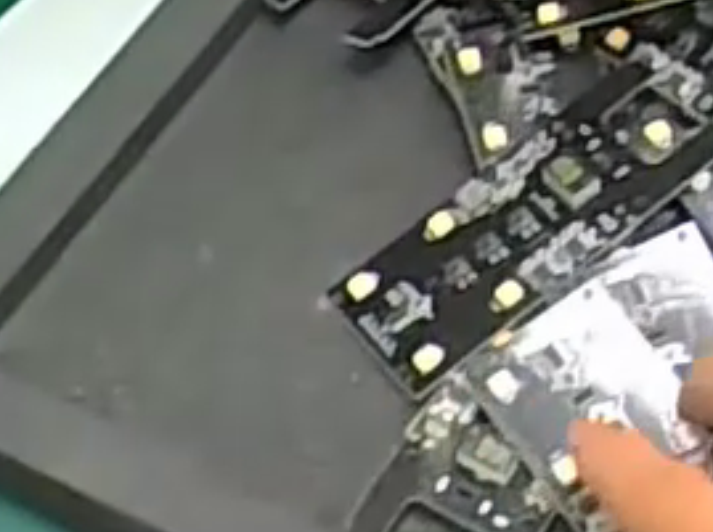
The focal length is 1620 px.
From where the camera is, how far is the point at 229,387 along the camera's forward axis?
39.3 cm

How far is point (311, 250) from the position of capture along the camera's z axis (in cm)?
41.7

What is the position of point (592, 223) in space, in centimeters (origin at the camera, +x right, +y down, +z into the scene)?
(5.8, -1.0, 40.1)

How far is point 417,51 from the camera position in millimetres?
454

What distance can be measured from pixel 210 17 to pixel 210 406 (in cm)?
11.3

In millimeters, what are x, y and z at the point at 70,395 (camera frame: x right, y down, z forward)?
(-68, 31, 389)

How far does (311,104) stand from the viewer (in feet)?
1.462

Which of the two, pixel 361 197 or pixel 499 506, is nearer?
pixel 499 506

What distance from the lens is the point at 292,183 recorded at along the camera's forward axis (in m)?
0.430

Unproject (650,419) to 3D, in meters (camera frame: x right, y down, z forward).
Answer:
(0.068, 0.036, 0.373)

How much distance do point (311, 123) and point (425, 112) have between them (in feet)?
0.101

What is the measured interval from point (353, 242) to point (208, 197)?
41mm

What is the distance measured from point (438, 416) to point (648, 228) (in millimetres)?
70

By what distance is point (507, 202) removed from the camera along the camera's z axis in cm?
40.8

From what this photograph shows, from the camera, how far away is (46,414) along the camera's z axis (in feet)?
1.246

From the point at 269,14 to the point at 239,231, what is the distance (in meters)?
0.073

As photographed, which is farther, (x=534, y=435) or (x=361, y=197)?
(x=361, y=197)

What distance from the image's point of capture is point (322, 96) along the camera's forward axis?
447 millimetres

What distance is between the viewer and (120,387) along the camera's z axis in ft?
1.284

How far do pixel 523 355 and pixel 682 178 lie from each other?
61mm
